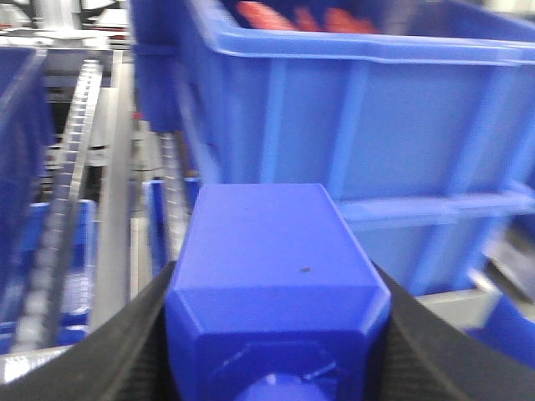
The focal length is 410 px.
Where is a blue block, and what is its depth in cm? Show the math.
Pixel: (277, 300)
Edges: (168, 292), (388, 292)
Size in pixels = 388 - 168 = 220 px
Physical size ≈ 4.4 cm
Distance from the camera = focal length * physical size / size in pixels = 410 * 4.4 / 220 = 8.2 cm
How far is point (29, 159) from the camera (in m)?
0.593
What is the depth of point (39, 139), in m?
0.647
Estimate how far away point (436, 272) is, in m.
0.528
